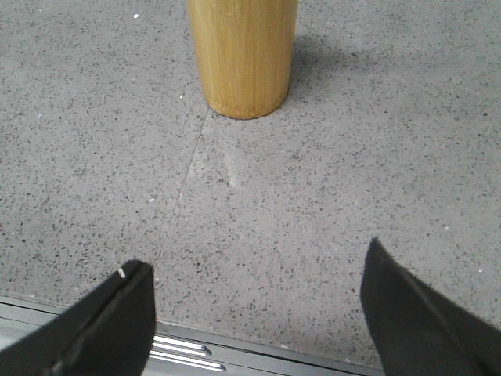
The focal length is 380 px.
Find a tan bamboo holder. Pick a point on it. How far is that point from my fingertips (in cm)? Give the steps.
Where the fingertips would meet: at (258, 284), depth: about 11.7 cm
Tan bamboo holder: at (243, 37), depth: about 26.5 cm
Ahead = object depth - fingertip depth = 26.5 - 11.7 = 14.8 cm
Right of the fingertips: about -0.6 cm
Down from the fingertips: about -12.9 cm
Distance = sqrt(ahead^2 + right^2 + down^2) = sqrt(14.8^2 + (-0.6)^2 + (-12.9)^2) = 19.6 cm
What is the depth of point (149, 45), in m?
0.39
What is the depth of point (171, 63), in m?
0.38
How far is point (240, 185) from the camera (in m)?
0.30
